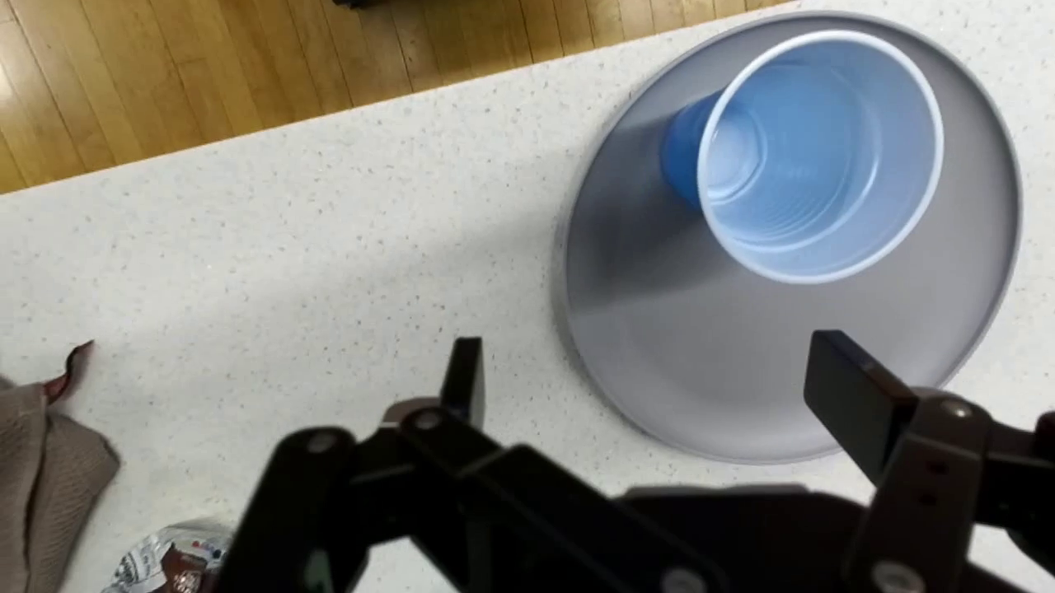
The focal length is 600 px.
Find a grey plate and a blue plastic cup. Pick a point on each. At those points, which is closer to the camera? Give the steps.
Grey plate: at (690, 330), depth: about 36.7 cm
Blue plastic cup: at (800, 155), depth: about 30.2 cm
Comparison: 30.2 < 36.7
Closer to the camera: blue plastic cup
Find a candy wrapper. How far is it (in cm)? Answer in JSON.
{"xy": [170, 565], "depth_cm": 34.6}
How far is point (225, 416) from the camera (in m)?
0.37
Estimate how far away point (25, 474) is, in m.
0.35
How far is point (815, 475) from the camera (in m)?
0.41
